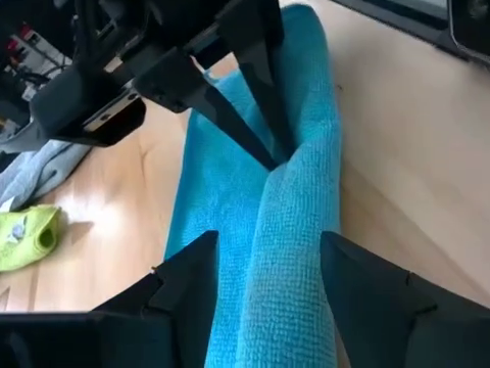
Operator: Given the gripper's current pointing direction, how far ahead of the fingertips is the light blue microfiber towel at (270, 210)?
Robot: 3.0 centimetres
